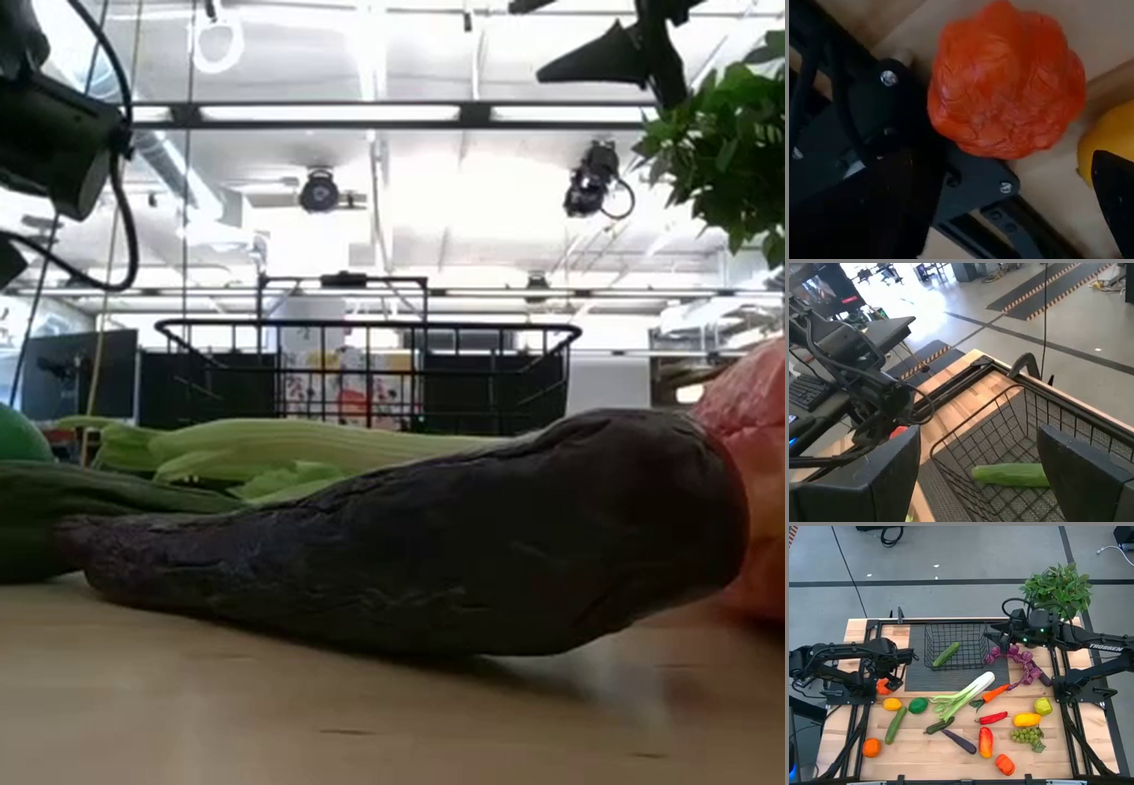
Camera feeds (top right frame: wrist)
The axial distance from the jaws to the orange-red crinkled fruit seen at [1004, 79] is 2.3 cm.
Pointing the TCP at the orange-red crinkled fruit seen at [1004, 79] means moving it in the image up.
